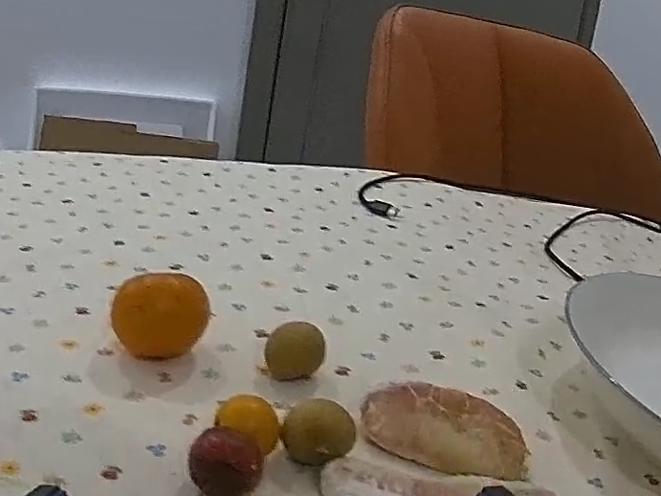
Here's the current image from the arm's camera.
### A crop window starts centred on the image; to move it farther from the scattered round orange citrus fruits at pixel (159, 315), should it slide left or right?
right

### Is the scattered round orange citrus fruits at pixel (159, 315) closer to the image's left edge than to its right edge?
yes

